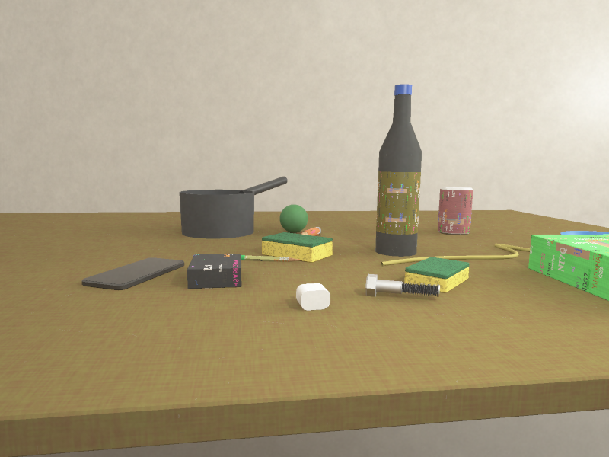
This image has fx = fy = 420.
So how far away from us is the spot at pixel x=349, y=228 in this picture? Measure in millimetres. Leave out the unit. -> 1080
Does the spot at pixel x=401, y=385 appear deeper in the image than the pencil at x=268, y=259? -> No
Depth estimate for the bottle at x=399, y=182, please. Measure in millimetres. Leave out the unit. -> 739
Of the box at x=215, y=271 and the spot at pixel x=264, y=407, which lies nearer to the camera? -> spot at pixel x=264, y=407
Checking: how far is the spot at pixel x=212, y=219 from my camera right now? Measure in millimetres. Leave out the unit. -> 905
